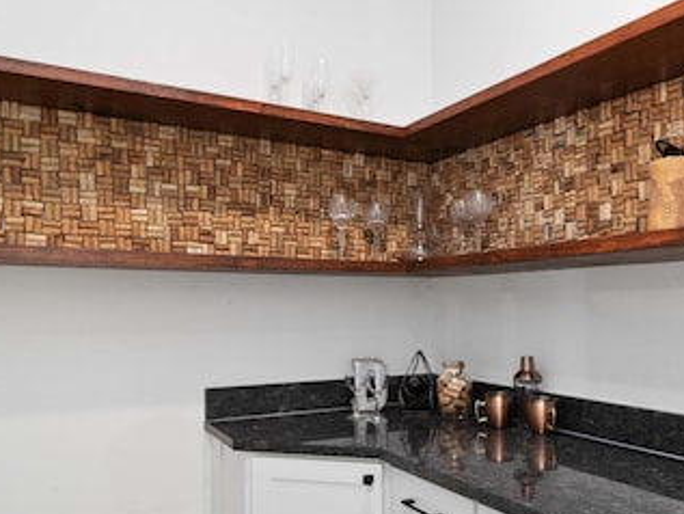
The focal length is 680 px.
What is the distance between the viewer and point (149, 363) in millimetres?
2164

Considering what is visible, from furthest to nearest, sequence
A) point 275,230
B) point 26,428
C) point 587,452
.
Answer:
1. point 275,230
2. point 26,428
3. point 587,452

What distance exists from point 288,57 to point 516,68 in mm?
770

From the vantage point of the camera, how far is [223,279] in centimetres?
230

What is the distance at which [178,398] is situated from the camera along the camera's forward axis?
2192 millimetres

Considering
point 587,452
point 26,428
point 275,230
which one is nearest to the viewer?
point 587,452

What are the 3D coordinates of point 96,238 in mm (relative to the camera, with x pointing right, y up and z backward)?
(-713, 44, -2126)

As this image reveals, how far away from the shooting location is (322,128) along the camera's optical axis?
224 cm

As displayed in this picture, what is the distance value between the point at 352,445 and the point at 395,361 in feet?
2.61

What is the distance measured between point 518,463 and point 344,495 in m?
0.47

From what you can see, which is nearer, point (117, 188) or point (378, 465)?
point (378, 465)

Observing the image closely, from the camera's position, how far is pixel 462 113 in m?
2.04

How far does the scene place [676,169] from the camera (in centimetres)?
146

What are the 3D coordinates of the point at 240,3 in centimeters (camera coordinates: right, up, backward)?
(-32, 83, -244)

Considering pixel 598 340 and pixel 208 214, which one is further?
pixel 208 214

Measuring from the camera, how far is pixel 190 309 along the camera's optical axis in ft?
7.35

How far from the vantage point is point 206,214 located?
2276mm

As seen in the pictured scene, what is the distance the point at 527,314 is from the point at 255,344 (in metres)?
0.91

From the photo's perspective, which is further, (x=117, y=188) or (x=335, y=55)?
(x=335, y=55)

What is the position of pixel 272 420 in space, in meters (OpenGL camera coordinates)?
(-0.22, -0.54, -2.23)

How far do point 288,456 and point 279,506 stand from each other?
14 cm

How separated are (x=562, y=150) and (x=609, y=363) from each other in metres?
0.65

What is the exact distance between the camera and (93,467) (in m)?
2.07
